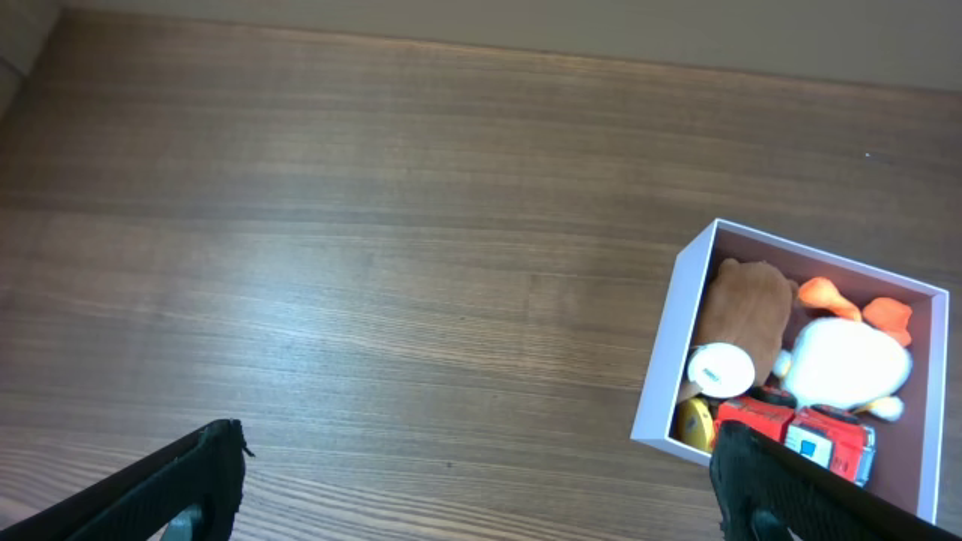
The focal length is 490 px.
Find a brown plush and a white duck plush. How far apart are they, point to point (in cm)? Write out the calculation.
Brown plush: pixel (749, 298), depth ≈ 39.9 cm
White duck plush: pixel (844, 370), depth ≈ 40.0 cm
Gap in the image plane ≈ 10.0 cm
Depth gap = 40.0 - 39.9 = 0.1 cm
Distance = √(gap in the image plane² + depth gap²) = √(10.0² + 0.1²) = 10.0 cm
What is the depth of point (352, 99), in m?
0.572
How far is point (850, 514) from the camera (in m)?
0.061
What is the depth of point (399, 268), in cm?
50.1
